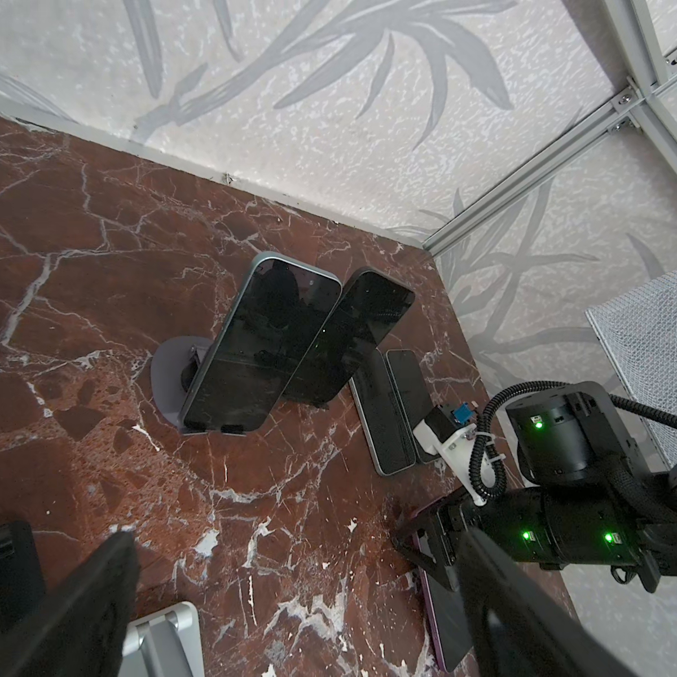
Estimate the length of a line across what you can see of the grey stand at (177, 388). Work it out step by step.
Physical size ≈ 7.7 cm
Edge pixels: (175, 425), (182, 336)
Size in pixels = √((182 - 175)² + (425 - 336)²) = 89 px
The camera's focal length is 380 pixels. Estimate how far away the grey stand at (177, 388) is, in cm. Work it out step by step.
Depth = focal length × physical size / size in pixels = 380 × 7.7 / 89 = 32.9 cm
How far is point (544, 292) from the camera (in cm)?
66.9
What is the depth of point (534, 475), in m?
0.311
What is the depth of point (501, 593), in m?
0.075
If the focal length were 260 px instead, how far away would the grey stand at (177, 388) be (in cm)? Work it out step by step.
Depth = focal length × physical size / size in pixels = 260 × 7.7 / 89 = 22.5 cm
